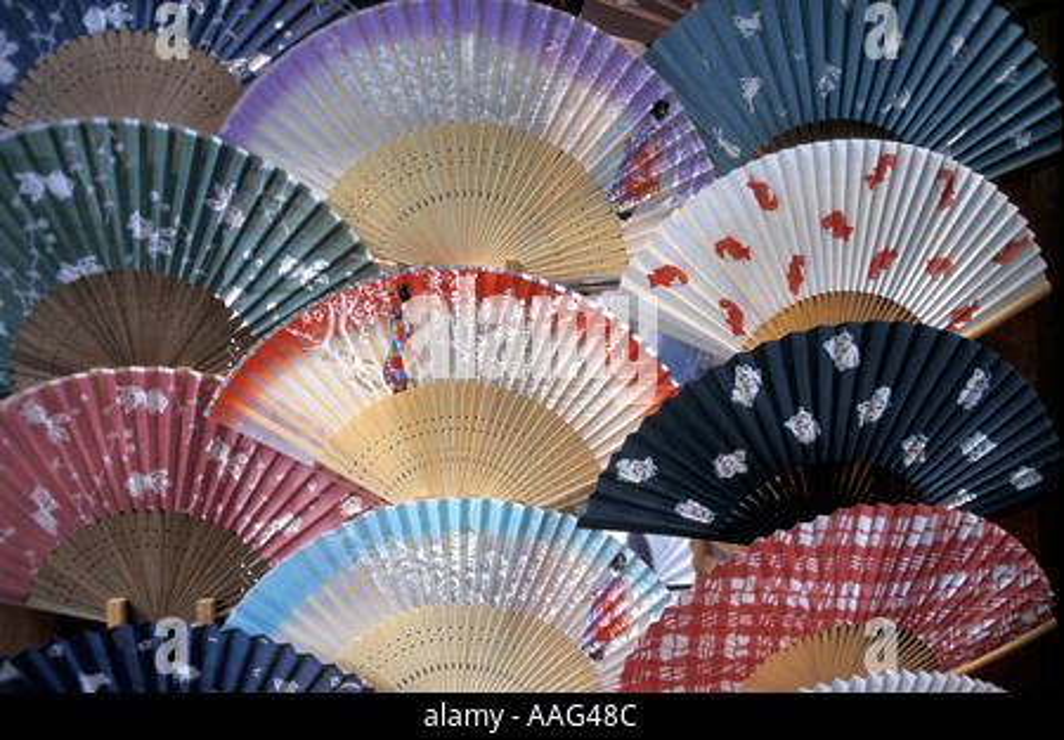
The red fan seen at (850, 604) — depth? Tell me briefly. Close to 1.37 m.
